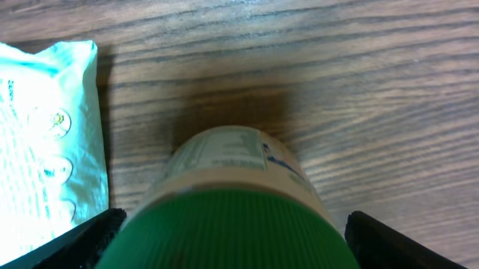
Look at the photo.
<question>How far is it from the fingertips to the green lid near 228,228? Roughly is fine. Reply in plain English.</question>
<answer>From the fingertips, the distance to the green lid near 228,228 comes to 5 centimetres.</answer>
